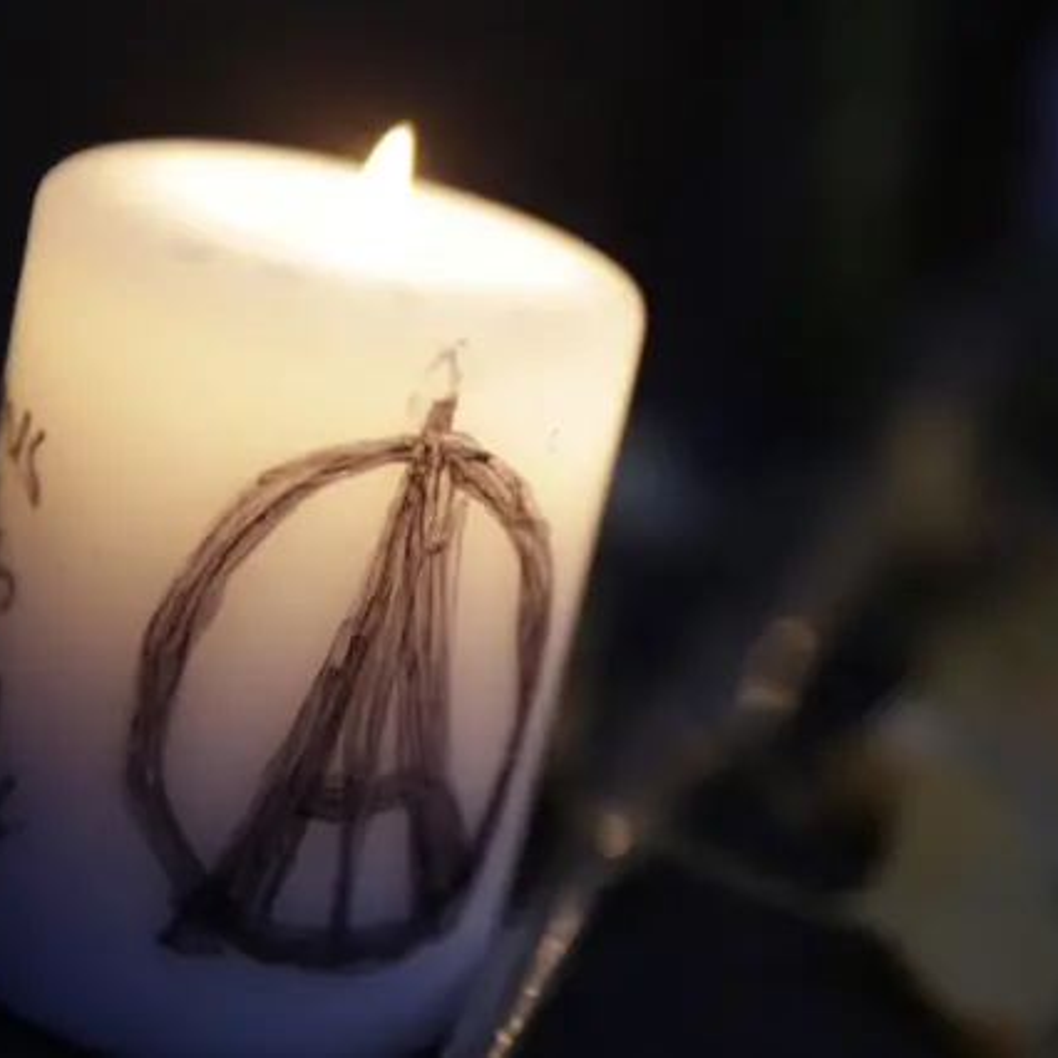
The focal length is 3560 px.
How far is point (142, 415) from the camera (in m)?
0.387
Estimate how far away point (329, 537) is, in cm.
39.0
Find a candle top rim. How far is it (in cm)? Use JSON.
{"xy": [336, 187], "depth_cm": 43.0}
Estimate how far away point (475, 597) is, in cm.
40.1
